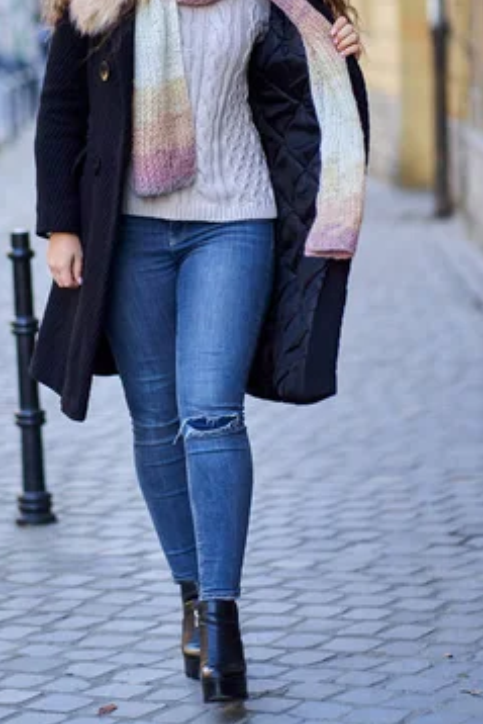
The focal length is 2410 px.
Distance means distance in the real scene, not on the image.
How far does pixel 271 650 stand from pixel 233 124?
133cm

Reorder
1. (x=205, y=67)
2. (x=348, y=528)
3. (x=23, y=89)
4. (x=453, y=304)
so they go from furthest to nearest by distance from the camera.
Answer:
(x=23, y=89), (x=453, y=304), (x=348, y=528), (x=205, y=67)

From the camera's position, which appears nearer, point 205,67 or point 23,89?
point 205,67

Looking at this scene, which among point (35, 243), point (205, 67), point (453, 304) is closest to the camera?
point (205, 67)

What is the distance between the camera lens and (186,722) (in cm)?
507

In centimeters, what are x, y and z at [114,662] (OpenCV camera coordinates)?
(-30, 70, 562)

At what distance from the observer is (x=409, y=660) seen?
554 cm

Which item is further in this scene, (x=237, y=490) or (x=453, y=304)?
(x=453, y=304)

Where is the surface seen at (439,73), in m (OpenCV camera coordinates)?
(1.39, -2.02, 16.86)

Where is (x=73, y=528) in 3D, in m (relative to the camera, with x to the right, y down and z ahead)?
(-0.50, 0.50, 7.25)

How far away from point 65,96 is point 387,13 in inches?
617

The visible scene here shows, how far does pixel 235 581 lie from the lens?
515cm

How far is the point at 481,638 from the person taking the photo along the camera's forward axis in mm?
5711

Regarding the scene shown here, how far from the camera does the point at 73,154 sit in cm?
512

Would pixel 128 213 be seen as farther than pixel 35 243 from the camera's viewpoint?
No

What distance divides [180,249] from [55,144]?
350 millimetres

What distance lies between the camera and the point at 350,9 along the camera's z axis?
5.21m

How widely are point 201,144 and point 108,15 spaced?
33cm

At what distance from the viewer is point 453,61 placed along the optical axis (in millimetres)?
16947

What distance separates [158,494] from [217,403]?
0.36m

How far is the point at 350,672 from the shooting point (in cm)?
545

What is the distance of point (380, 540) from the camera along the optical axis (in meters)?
6.86

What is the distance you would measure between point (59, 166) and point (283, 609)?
1490 mm
